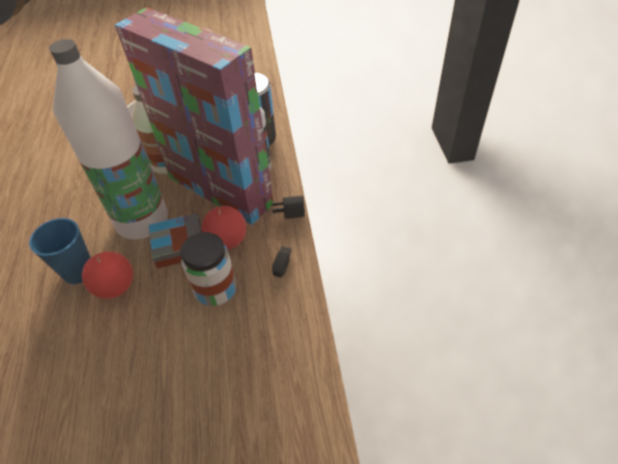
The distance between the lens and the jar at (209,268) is 65.1 centimetres.
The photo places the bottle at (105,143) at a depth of 65.8 centimetres.
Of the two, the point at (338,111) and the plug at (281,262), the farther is the point at (338,111).
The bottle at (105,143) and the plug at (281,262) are 28.8 centimetres apart.
